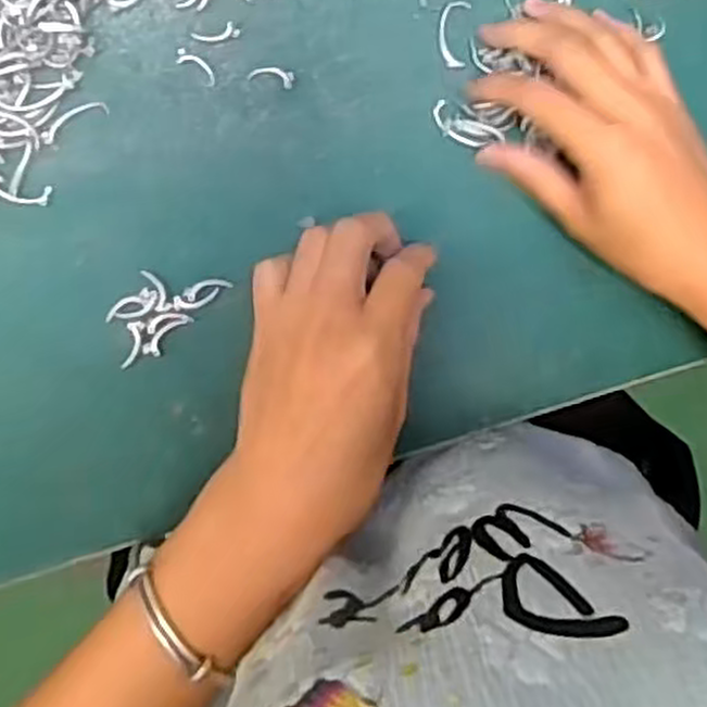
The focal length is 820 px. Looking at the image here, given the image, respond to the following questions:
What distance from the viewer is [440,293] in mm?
375

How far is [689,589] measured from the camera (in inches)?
9.71

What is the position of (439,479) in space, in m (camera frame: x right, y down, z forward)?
(0.037, 0.047, 0.359)

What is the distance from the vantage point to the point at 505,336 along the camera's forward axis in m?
0.379

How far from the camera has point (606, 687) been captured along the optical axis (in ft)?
0.728

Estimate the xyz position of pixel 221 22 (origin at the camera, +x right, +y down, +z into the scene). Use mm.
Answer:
(-59, -149, 345)

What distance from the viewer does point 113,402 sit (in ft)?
1.182

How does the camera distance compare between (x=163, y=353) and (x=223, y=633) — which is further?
(x=163, y=353)

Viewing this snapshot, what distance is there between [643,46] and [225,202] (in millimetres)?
198

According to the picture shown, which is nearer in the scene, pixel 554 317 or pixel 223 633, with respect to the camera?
pixel 223 633

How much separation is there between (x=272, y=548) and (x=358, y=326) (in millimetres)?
86

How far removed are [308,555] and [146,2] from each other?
0.237 meters

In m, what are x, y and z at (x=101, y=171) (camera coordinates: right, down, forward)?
(-0.108, -0.081, 0.348)

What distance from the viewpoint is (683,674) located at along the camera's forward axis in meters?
0.220

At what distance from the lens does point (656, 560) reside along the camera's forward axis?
264mm

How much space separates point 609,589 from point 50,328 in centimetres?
23.8

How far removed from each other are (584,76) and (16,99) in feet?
0.791

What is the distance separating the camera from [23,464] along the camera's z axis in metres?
0.360

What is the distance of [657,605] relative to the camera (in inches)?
9.50

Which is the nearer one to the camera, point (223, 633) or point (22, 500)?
point (223, 633)

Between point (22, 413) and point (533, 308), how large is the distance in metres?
0.224
